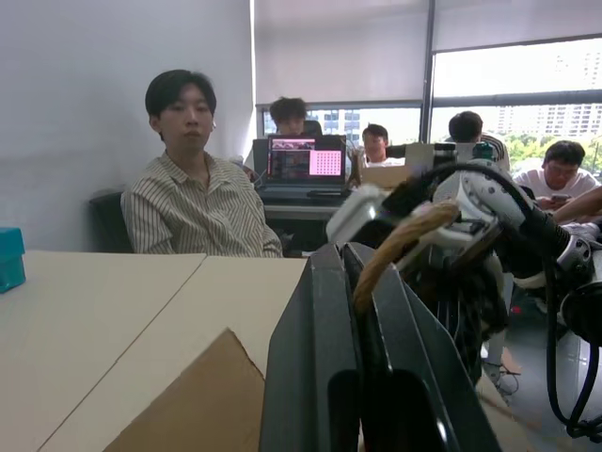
From the camera, how far is the surface at column 134, row 205? A rough figure will do. Write numbers in words.
ninety-five centimetres
How far off is the surface at column 134, row 205 from the surface at column 166, row 94? A rough figure will do. Write numbers in words.
twenty-nine centimetres
Need the camera-distance difference: the surface at column 184, row 90 minus the surface at column 578, row 254. A rough figure will do. Write numbers in words.
sixty-three centimetres
